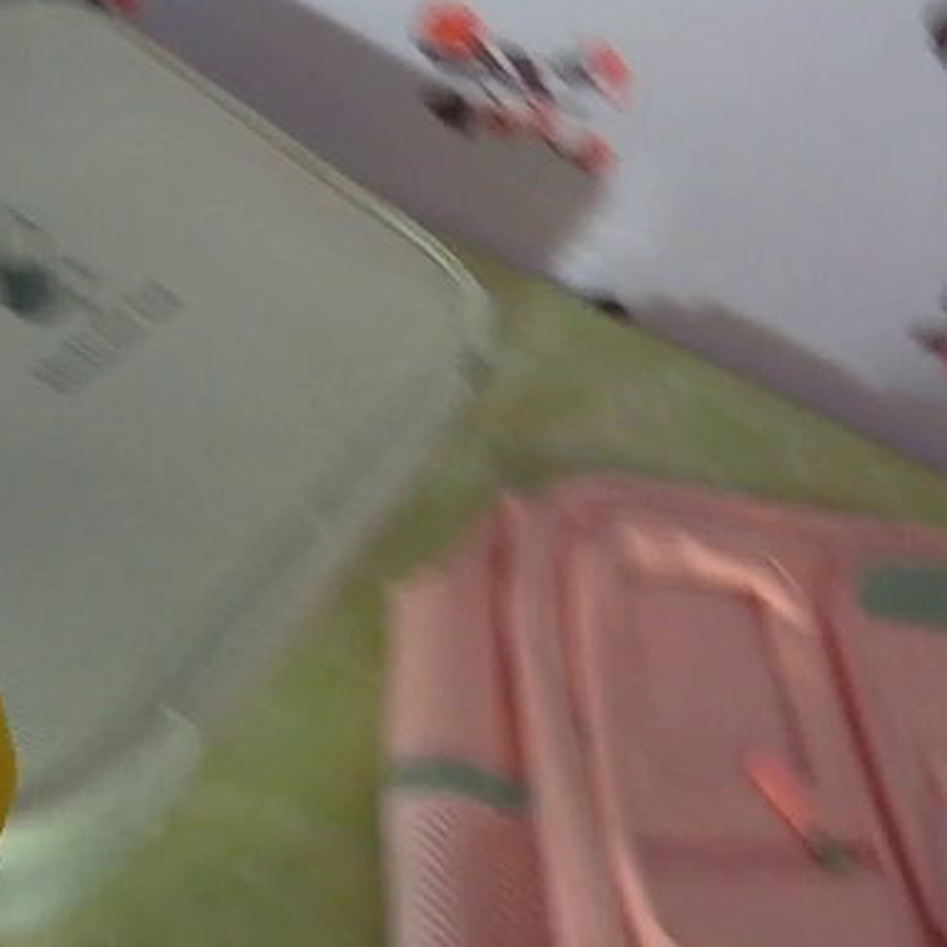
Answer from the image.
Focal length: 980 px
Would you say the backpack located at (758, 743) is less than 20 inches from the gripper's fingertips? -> Yes
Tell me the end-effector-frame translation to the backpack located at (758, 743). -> Right: 3.7 inches / down: 8.3 inches / forward: 6.7 inches
